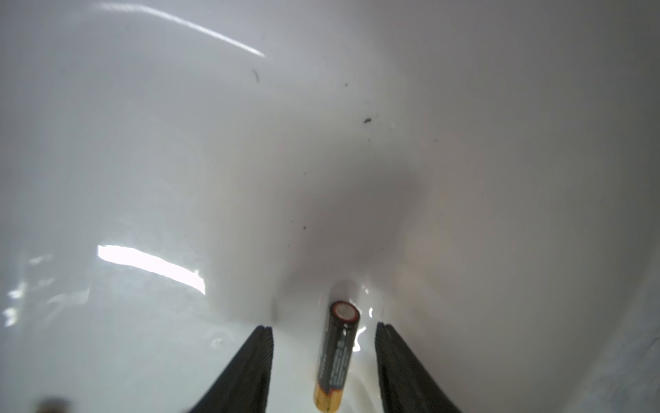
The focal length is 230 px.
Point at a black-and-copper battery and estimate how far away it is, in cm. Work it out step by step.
Position in the image: (342, 321)
Edge pixels: (320, 354), (349, 360)
Size in the image = sqrt((349 - 320)^2 + (360 - 354)^2) = 30 px
Real size: about 1.4 cm
Depth = focal length * real size / size in the image = 230 * 1.4 / 30 = 10.7 cm
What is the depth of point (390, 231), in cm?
10.3
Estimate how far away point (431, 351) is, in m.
0.14
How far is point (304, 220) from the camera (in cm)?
9.1
